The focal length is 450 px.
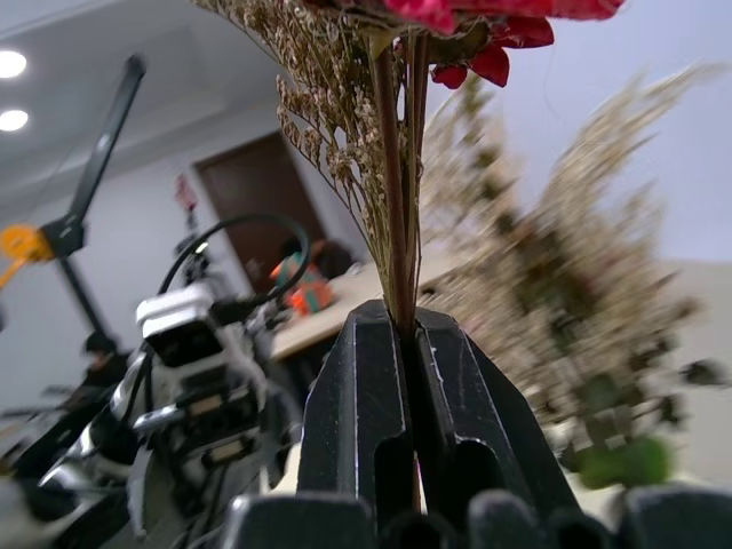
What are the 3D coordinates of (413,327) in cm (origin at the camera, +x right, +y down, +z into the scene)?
(1.0, 1.0, 8.4)

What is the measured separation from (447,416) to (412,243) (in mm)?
32

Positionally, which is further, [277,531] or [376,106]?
[376,106]

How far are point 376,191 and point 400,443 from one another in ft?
0.15

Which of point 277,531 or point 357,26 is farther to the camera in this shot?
point 357,26

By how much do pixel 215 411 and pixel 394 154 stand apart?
24.7 centimetres

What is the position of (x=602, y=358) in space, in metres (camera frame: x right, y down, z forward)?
(0.116, 0.041, 0.216)

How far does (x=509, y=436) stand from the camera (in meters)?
0.06

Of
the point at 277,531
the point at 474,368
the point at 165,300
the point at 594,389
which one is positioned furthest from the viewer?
the point at 165,300

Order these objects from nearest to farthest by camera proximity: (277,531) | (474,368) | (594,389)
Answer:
(277,531) → (474,368) → (594,389)

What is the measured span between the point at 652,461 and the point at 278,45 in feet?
0.80

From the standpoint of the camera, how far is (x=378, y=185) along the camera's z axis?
0.09m

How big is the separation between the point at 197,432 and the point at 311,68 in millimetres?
252

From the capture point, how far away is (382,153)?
0.08 m

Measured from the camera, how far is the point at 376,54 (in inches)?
2.93

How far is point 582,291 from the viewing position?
21.1cm

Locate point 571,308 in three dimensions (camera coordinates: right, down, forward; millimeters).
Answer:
(100, 16, 214)

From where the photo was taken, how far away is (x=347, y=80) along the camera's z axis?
0.08m

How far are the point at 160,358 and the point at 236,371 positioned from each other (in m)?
0.05

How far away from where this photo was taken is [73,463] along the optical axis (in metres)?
0.36

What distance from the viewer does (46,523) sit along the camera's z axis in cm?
33.1

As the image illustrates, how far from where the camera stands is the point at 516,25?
7.8 cm
